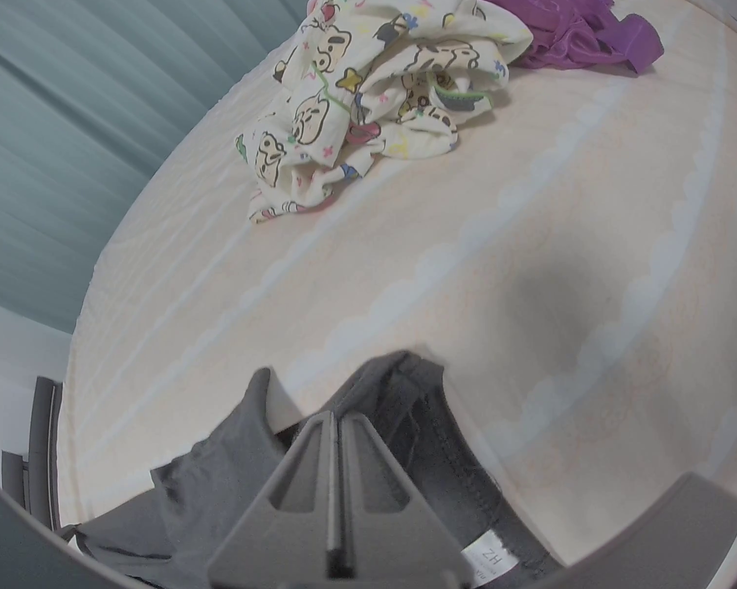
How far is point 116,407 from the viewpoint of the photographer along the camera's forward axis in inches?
8.93

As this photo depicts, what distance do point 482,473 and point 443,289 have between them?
0.080m

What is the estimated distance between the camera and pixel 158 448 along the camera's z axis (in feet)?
0.535

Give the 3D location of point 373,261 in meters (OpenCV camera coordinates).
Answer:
(0.003, -0.018, 0.141)

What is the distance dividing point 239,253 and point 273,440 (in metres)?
0.156

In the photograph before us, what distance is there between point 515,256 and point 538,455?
0.084 metres

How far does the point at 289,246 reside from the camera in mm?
176

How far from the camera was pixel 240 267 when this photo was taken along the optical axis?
196 mm

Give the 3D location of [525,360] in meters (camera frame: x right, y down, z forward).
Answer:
(0.064, 0.027, 0.095)

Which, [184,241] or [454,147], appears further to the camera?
[184,241]

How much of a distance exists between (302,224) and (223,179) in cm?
21.8

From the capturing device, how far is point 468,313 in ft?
0.365

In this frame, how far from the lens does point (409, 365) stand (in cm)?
10.5

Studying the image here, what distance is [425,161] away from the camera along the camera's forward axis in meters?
0.152

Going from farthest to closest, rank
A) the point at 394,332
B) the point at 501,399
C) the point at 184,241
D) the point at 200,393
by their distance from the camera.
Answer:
the point at 184,241 → the point at 200,393 → the point at 394,332 → the point at 501,399

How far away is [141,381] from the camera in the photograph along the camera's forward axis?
21.3 centimetres

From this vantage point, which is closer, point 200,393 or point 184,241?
point 200,393

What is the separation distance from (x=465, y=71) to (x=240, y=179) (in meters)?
0.261

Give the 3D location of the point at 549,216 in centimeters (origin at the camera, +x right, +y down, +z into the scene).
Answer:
(8.9, -3.7, 10.8)

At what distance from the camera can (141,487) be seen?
155mm

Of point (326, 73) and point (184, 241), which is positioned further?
point (184, 241)

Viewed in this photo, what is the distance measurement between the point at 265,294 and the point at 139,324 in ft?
0.857

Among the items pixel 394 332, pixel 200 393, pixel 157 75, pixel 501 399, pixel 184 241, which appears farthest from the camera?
pixel 157 75
